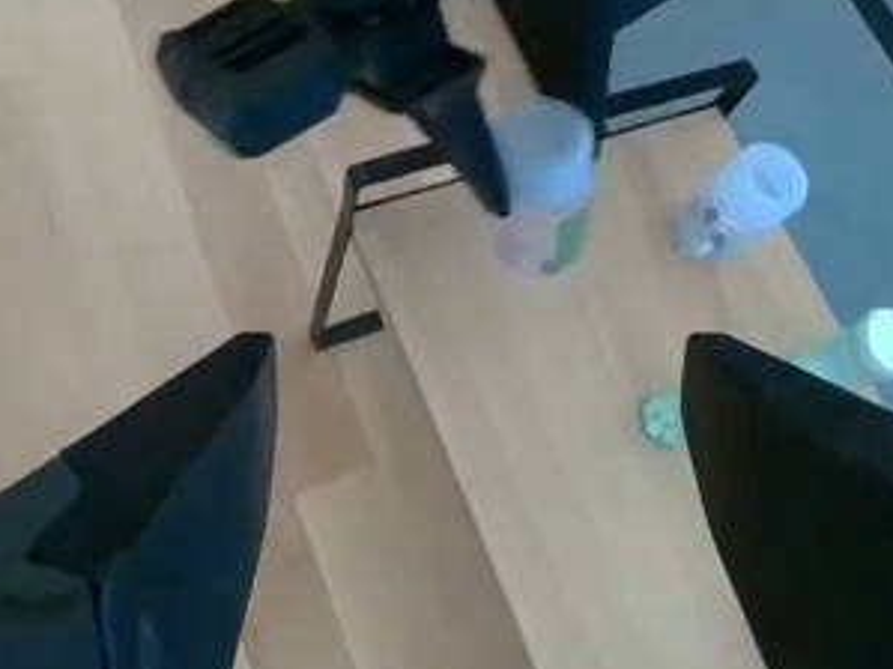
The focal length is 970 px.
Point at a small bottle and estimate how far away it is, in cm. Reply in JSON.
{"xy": [542, 135], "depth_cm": 30.0}
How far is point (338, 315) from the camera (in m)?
0.547
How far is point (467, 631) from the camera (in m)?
0.493
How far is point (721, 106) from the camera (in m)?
0.466
